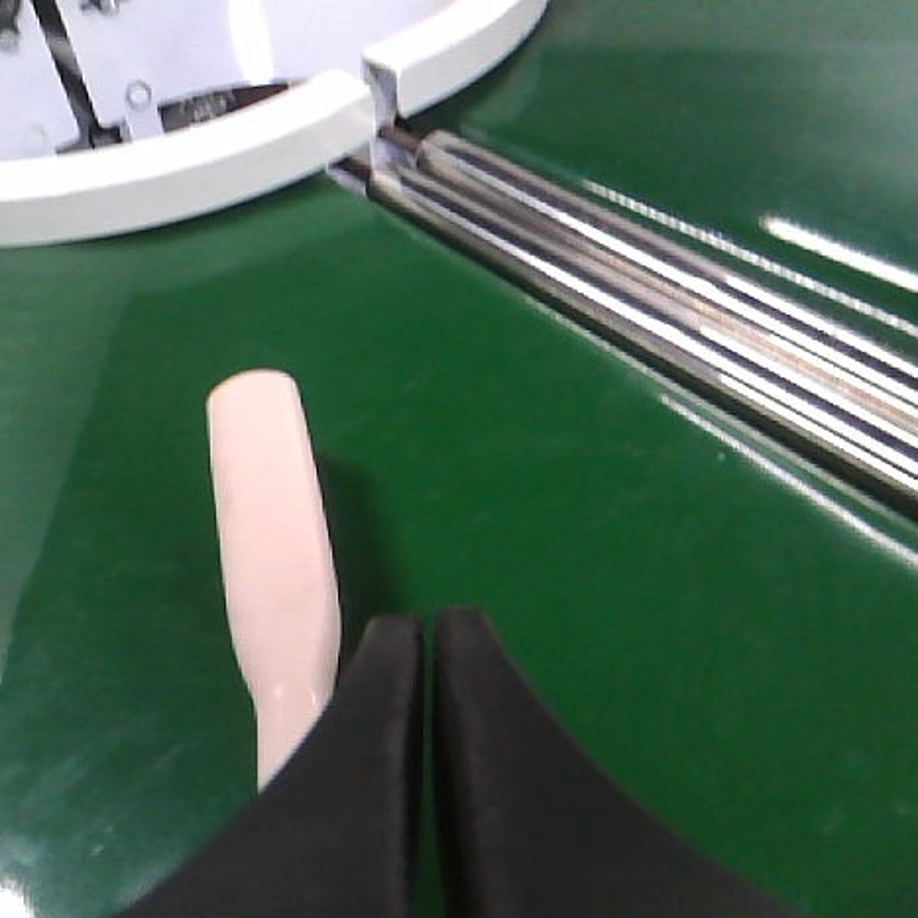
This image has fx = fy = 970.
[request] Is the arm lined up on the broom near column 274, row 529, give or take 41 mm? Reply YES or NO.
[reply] NO
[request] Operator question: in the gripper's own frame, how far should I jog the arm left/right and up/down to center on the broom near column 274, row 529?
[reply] left 49 mm and down 80 mm
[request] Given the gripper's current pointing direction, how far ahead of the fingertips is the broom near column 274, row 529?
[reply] 203 mm
